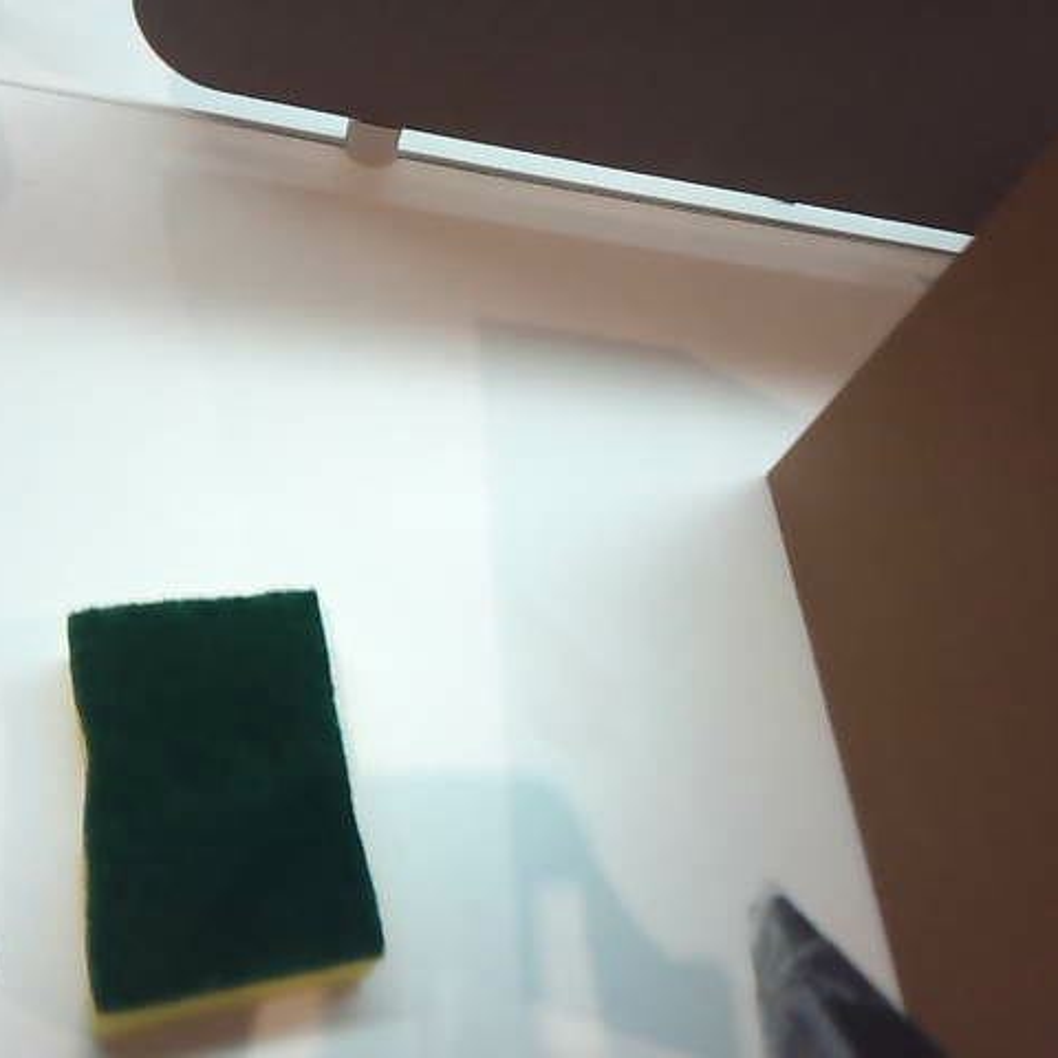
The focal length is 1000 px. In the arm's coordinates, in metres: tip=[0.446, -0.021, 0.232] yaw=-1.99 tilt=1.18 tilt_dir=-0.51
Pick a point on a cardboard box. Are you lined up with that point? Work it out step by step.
Cardboard box: at (997, 664)
Going straight down, the gripper lands: below the picture
Offset right in the picture ≈ 0.185 m
Offset up in the picture ≈ 0.118 m
Picture right, in the arm's axes = (cos(yaw), sin(yaw)) = (cos(-1.99), sin(-1.99)) = (-0.407, -0.913)
Picture up, in the arm's axes = (-sin(yaw), cos(yaw)) = (0.913, -0.407)
Move = offset right * picture right + offset up * picture up = 0.185 * (-0.407, -0.913) + 0.118 * (0.913, -0.407) = (0.032, -0.217) m
Goal = tip + move = (0.446, -0.021) + (0.032, -0.217) = (0.478, -0.238) m
Distance to move = sqrt(0.032^2 + (-0.217)^2) = 0.219 m
Lined up (within 0.02 m)? 0.219 >= 0.02, so no
